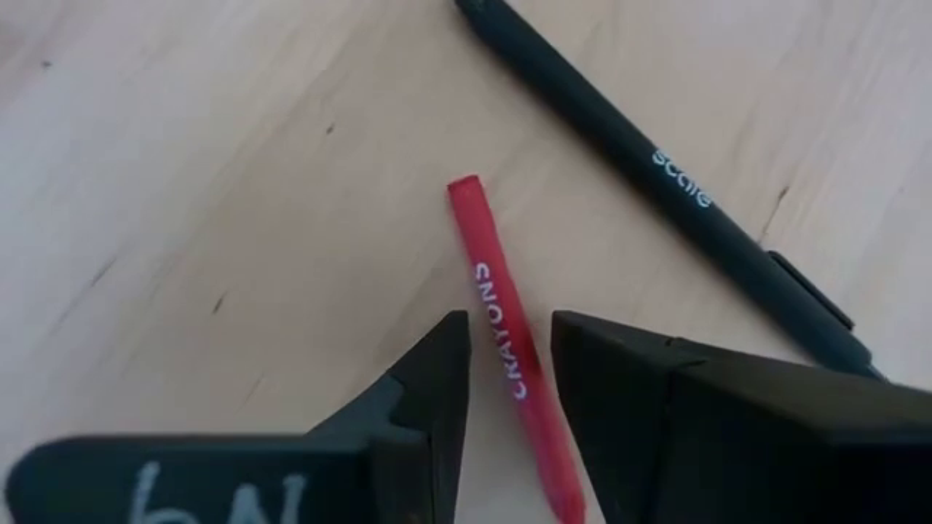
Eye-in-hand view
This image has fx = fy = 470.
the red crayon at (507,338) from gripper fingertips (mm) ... 4
